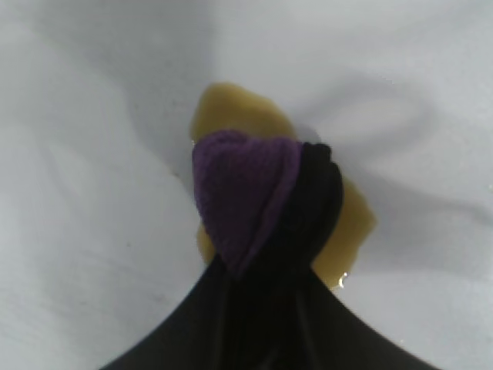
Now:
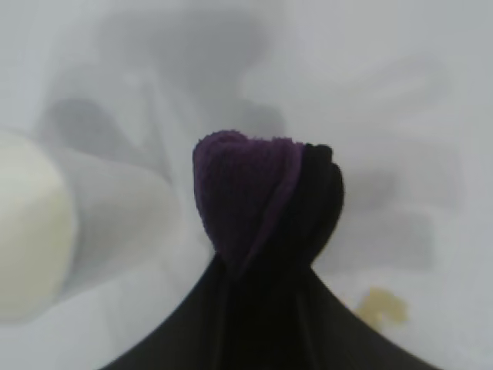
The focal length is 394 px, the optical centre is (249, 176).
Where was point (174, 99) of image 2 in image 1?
out of view
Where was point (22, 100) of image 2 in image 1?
out of view
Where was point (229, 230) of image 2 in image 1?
moved
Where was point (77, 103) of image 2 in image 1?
out of view
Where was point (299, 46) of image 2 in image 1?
out of view
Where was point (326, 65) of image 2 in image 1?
out of view
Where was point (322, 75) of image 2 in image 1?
out of view
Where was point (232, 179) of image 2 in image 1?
moved
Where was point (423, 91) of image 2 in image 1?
out of view
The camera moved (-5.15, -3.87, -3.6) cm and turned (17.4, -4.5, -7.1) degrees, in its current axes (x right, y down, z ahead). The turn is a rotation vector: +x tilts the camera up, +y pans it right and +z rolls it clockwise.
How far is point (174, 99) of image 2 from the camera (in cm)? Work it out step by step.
Same point in image 1: out of view, so can't triangulate
Depth ~ 21.2 cm
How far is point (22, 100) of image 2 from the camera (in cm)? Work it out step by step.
Same point in image 1: out of view, so can't triangulate
Depth ~ 24.5 cm
